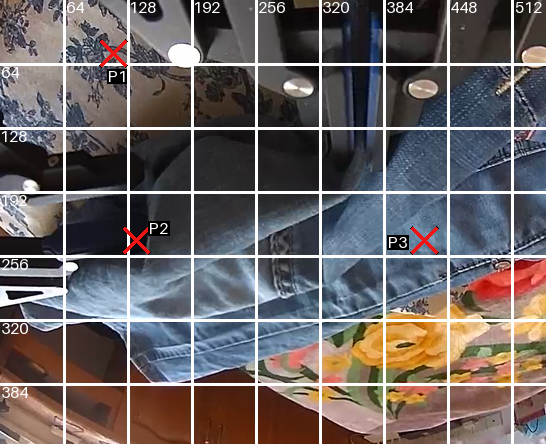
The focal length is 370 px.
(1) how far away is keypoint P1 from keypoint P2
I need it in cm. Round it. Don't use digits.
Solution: Eleven centimetres
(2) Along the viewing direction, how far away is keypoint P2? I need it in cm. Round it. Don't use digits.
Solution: Seventeen centimetres
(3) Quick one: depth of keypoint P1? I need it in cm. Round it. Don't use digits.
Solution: Eighteen centimetres
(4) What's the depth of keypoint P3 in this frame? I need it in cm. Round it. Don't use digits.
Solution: Nineteen centimetres
